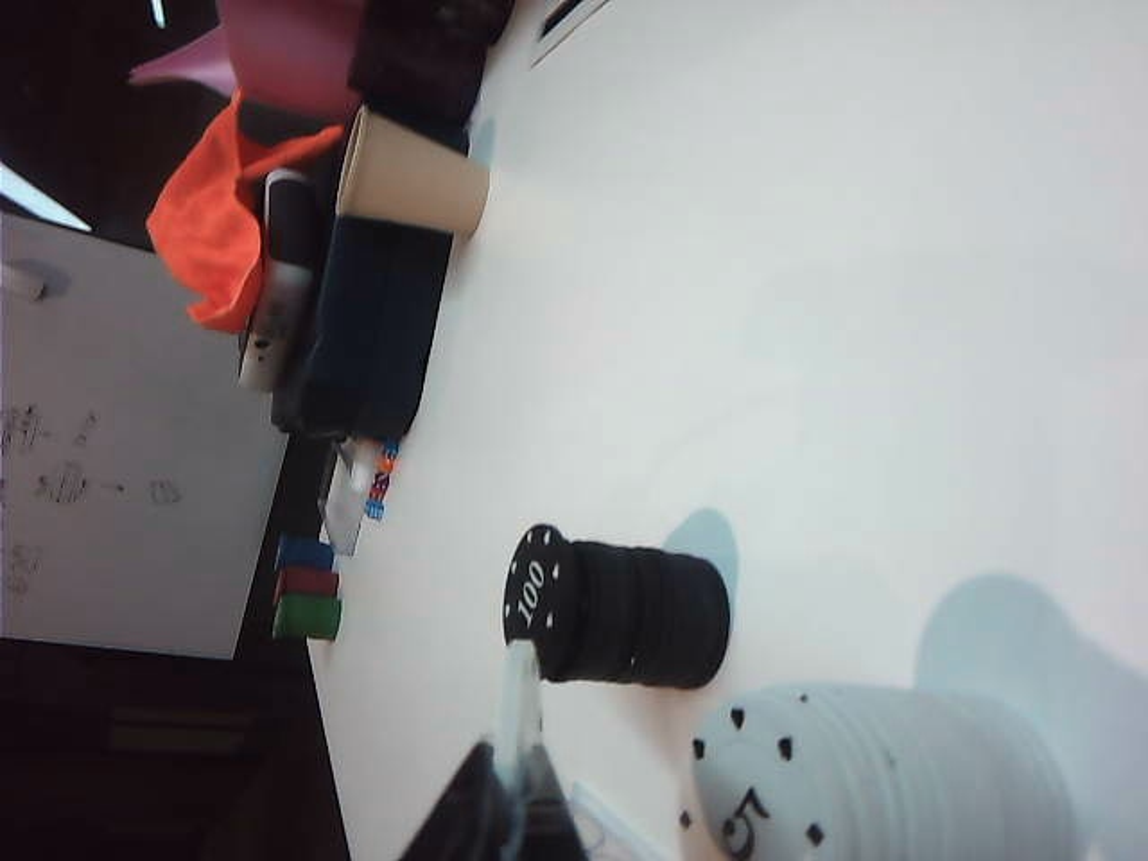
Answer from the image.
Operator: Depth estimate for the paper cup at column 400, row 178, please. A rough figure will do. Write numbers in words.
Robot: Fifty-four centimetres.
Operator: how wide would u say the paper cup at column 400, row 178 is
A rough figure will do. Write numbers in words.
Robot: Six centimetres.
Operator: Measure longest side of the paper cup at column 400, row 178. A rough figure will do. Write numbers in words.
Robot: Ten centimetres.
